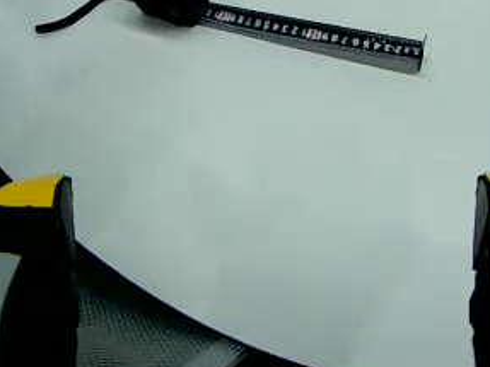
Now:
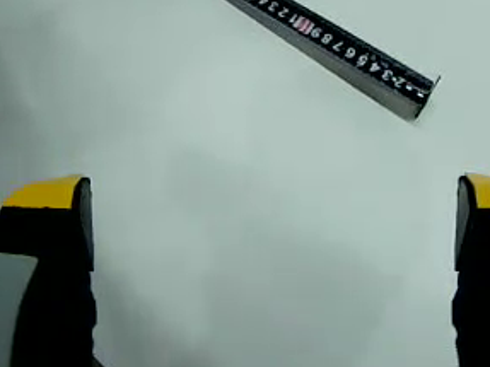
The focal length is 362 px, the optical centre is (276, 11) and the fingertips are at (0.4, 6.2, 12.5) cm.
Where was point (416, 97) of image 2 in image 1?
[414, 55]
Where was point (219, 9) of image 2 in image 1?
[241, 43]
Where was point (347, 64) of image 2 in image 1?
[356, 50]
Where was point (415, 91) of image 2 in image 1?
[412, 51]
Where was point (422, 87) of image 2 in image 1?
[416, 47]
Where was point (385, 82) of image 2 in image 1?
[388, 53]
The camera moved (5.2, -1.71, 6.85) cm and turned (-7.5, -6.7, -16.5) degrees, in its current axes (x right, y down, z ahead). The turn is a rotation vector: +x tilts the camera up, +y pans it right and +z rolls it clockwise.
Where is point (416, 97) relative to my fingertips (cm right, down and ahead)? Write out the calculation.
Same point in image 1: (414, 55)
Lens distortion: noticeable, but triangulation still works here
Corrected for the turn = (414, 55) rotated by (7.5, 6.7, 16.5) degrees = (450, 54)
Parallax in y = 54 - 97 = -43 px
Pixels from centre = 54 - 11 = 43 px
Depth = (focal length * move down - pixels from centre * move ahead) / parallax = (362 * (-1.71) - 43 * 6.85) / (-43) = (-619.02 - 294.55) / (-43) = -913.57 / (-43) = 21.2 cm
Right of the camera: about 8.9 cm
Down from the camera: about 5.4 cm
Offset = (right, down, depth) - fingertips = (8.9, 5.4, 21.2) - (0.4, 6.2, 12.5) = (8.5, -0.8, 8.7) cm
Would the fingertips close on that exact spot? no
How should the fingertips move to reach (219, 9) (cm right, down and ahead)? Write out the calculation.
Same point in image 1: (241, 43)
Lens distortion: small
Corrected for the turn = (241, 43) rotated by (7.5, 6.7, 16.5) degrees = (282, -9)
Parallax in x = 282 - 219 = 63 px
Pixels from centre = 282 - 276 = 6 px
Depth = (focal length * move right - pixels from centre * move ahead) / parallax = (362 * 5.2 - 6 * 6.85) / 63 = (1882.4 - 41.1) / 63 = 1841.3 / 63 = 29.2 cm
Right of the camera = (x - centre x) * depth / focal length = (219 - 276) * 29.2 / 362 = -4.6 cm
Down from the camera = (y - centre y) * depth / focal length = (9 - 11) * 29.2 / 362 = -0.2 cm
Offset = (right, down, depth) - fingertips = (-4.6, -0.2, 29.2) - (0.4, 6.2, 12.5) = (-5.0, -6.4, 16.7) cm
Would the fingertips close on that exact spot? no
